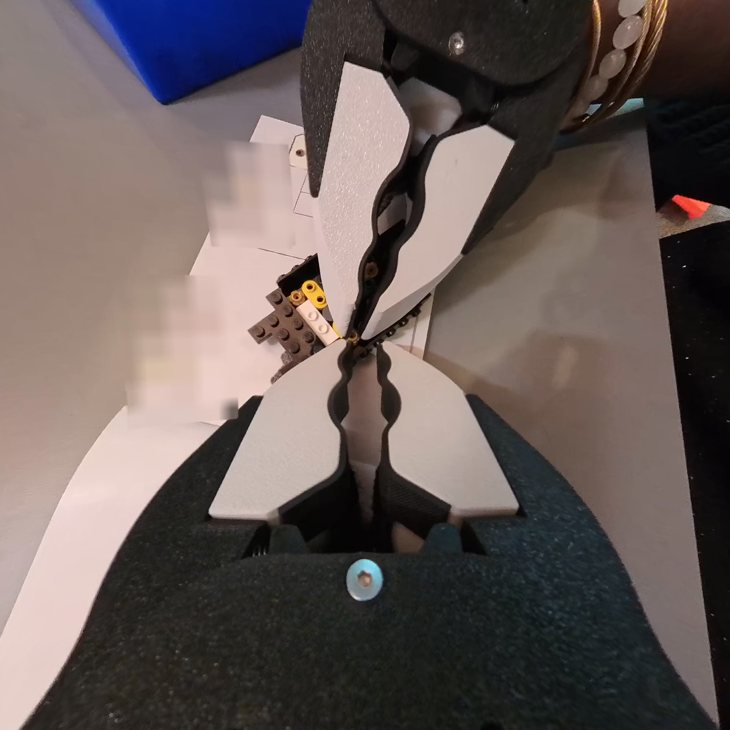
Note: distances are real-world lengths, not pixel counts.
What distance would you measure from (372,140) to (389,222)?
0.242ft

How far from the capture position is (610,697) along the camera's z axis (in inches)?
1.51

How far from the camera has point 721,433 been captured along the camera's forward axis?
158 millimetres

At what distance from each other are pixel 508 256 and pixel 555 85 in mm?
86

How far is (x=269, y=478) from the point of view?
2.78 inches

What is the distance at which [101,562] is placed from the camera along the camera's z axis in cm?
12.3

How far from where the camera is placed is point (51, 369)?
14.5 cm

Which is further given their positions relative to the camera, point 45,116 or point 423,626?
point 45,116

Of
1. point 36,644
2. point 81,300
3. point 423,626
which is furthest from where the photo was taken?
point 81,300

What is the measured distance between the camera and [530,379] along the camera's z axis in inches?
6.26

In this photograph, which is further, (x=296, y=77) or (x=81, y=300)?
(x=296, y=77)

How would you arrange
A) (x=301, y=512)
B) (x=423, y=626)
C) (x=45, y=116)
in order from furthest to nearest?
(x=45, y=116) > (x=301, y=512) > (x=423, y=626)

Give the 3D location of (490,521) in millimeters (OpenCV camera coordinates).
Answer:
(25, 32, 62)

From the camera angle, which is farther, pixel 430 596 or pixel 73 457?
pixel 73 457

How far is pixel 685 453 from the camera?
159 millimetres

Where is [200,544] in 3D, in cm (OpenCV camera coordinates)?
(-3.1, 3.4, 5.9)

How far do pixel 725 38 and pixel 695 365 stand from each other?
7.02 inches

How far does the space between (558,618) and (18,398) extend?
20.8 centimetres

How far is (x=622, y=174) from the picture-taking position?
0.207 metres

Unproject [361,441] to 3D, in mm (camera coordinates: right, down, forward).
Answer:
(-2, 36, 143)

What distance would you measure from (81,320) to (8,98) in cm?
16.9

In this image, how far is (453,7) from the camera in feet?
0.302

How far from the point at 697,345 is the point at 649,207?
94 mm
